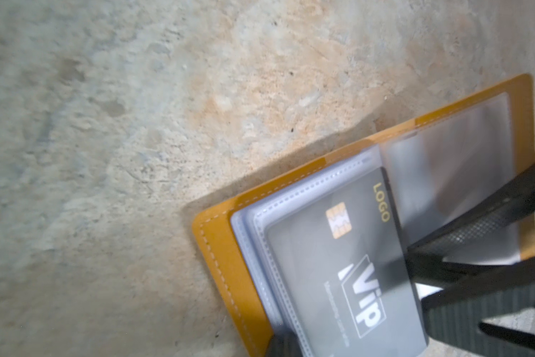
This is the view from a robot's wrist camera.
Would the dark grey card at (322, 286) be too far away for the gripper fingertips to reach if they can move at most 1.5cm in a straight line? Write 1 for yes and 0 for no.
1
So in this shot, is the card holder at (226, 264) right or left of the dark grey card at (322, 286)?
Left
